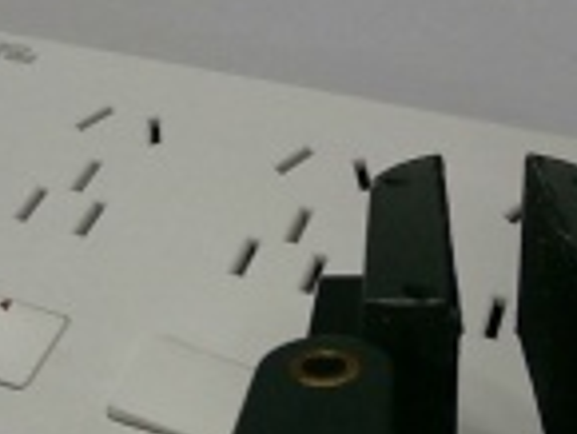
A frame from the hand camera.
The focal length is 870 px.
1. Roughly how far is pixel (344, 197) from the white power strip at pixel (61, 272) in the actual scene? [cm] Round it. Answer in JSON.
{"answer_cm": 5}
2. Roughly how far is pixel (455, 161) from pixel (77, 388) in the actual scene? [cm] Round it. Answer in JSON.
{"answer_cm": 8}
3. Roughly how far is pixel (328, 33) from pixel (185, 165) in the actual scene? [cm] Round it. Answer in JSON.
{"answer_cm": 7}
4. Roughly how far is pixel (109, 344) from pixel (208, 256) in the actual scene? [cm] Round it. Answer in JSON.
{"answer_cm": 2}
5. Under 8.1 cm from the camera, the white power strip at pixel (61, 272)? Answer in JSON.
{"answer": false}
